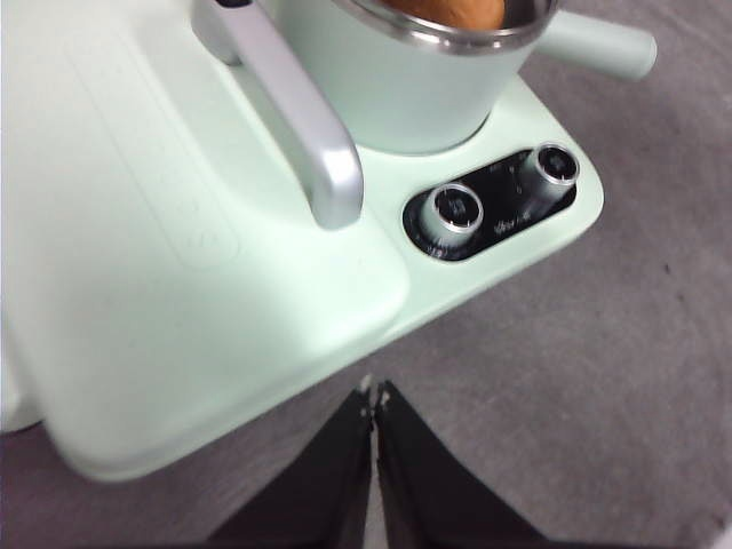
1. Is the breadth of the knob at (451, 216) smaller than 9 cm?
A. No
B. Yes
B. Yes
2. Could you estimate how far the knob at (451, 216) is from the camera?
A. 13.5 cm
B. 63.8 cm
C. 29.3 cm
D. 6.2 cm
C. 29.3 cm
